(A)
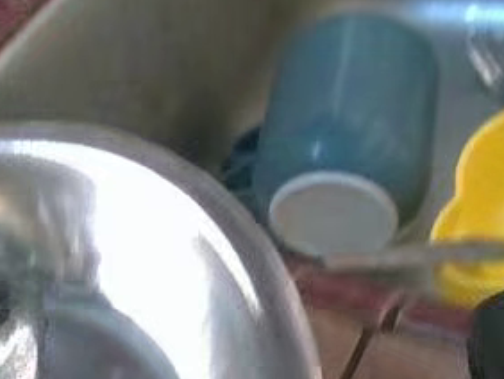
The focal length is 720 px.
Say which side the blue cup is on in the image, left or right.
right
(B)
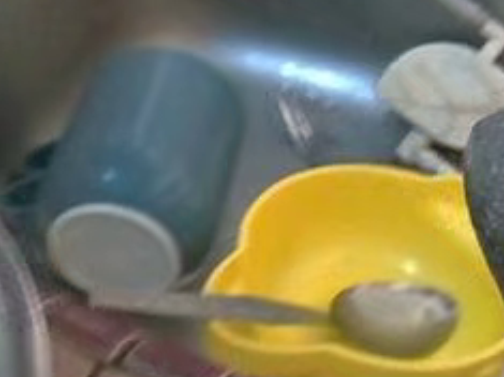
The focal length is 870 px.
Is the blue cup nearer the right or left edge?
left
